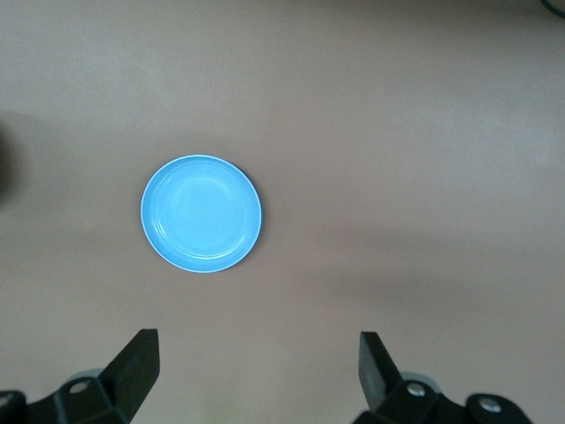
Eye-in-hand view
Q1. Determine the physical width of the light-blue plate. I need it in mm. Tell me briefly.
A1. Around 197 mm, I'd say.

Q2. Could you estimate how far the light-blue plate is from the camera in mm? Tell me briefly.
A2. The light-blue plate sits about 570 mm away.

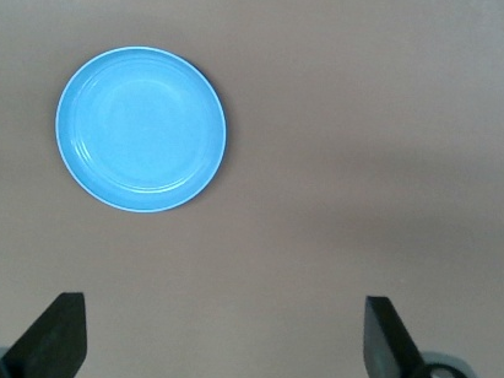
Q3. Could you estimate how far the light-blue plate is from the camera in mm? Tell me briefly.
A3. The light-blue plate sits about 562 mm away.

